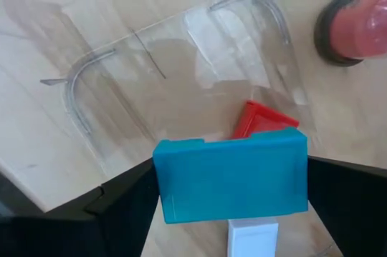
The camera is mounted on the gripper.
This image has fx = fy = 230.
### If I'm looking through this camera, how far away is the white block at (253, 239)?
The camera sees the white block at (253, 239) at a depth of 17.5 centimetres.

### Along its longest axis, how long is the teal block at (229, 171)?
The overall length of the teal block at (229, 171) works out to 6.1 centimetres.

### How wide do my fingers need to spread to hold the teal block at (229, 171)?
The real-world width of the teal block at (229, 171) is close to 3.4 centimetres.

